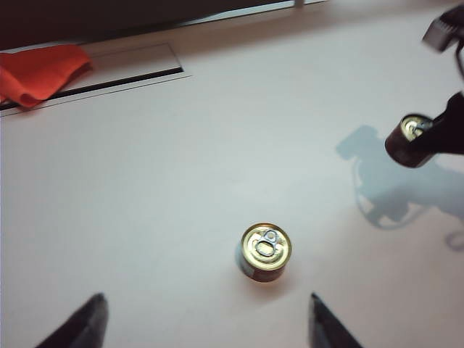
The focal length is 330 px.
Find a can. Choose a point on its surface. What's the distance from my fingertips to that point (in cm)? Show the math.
Where the fingertips would meet: pixel (205, 306), depth ~ 9.5 cm
Can: pixel (264, 244), depth ~ 32.7 cm
Ahead = object depth - fingertip depth = 32.7 - 9.5 = 23.2 cm
Right of the fingertips ~ 3.6 cm
Down from the fingertips ~ 3.2 cm
Straight-line distance = sqrt(ahead**2 + right**2 + down**2) = sqrt(23.2**2 + 3.6**2 + 3.2**2) = 23.7 cm
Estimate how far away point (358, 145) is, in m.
0.49
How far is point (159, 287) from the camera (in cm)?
35.3
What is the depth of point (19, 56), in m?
0.55
